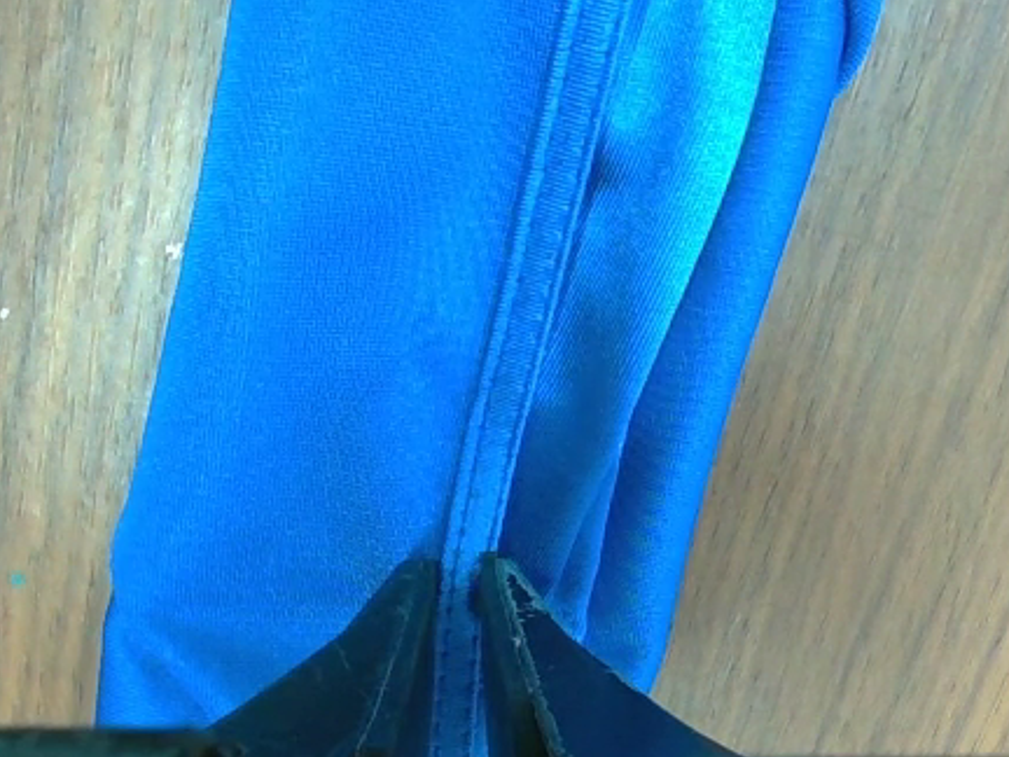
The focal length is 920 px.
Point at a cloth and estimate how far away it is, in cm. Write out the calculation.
Location: (517, 127)
Edges: (178, 288), (708, 464)
Size in the image = √((708 - 178)² + (464 - 288)²) = 558 px
True size ≈ 8.3 cm
Depth = focal length · true size / size in the image = 920 · 8.3 / 558 = 13.7 cm
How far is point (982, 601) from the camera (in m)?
0.152
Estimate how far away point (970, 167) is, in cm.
13.2
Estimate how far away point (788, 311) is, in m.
0.140
